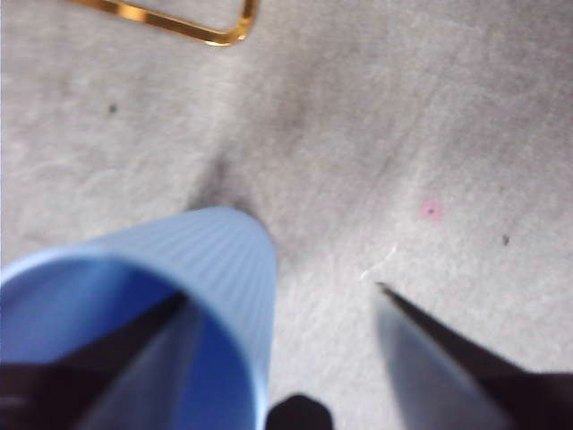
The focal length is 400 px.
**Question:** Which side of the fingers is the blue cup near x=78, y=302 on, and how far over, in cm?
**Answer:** Left 7.2 centimetres.

